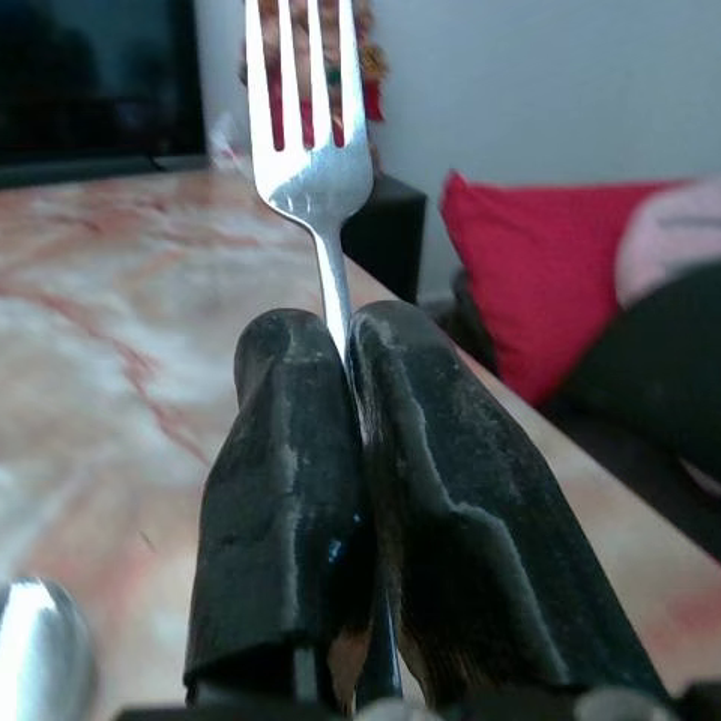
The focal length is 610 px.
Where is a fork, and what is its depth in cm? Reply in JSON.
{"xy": [319, 184], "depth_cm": 11.5}
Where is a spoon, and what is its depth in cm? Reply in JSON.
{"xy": [21, 667], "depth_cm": 17.7}
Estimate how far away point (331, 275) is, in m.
0.108
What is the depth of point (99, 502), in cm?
26.7
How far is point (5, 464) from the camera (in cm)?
29.2
